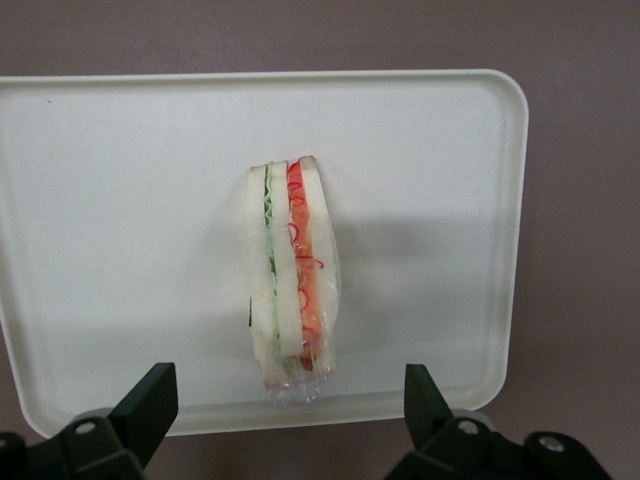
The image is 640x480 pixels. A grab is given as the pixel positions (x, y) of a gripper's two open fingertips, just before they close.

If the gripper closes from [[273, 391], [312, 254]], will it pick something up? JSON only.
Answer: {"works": false, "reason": "slips"}

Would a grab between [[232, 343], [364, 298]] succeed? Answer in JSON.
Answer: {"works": true}

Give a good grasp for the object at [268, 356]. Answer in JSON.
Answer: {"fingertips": [[219, 311], [369, 293]]}

